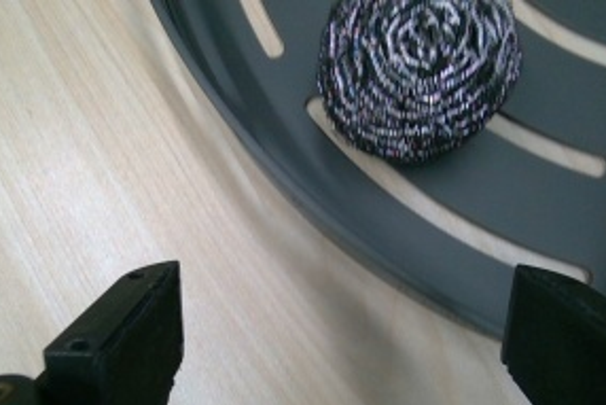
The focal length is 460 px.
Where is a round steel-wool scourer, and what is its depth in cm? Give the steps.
Pixel: (418, 71)
Opposite edges: (318, 81), (513, 81)
Size in the image = 513 - 318 = 195 px
Real size: about 5.8 cm
Distance from the camera = focal length * real size / size in the image = 460 * 5.8 / 195 = 13.7 cm
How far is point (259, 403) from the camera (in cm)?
16.5
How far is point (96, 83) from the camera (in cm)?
17.7
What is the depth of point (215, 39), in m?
0.17
